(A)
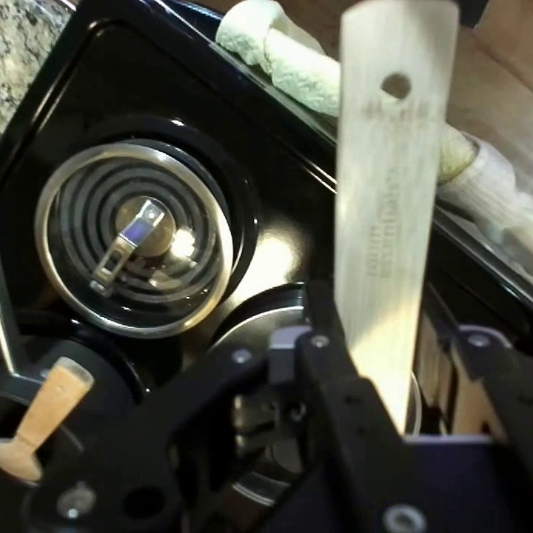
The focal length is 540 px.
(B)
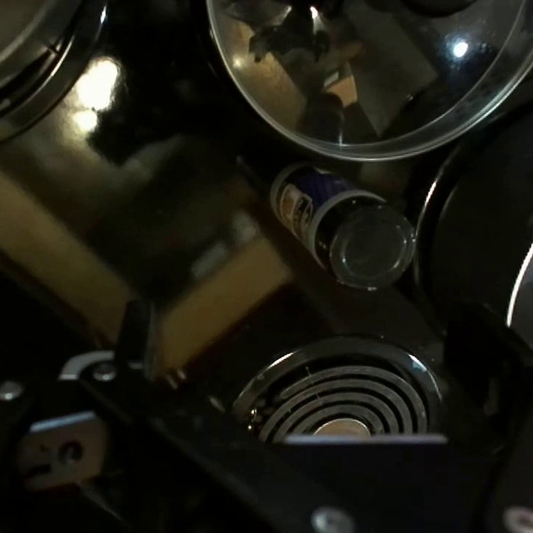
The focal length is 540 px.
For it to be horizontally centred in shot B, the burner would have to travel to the left.
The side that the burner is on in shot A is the left.
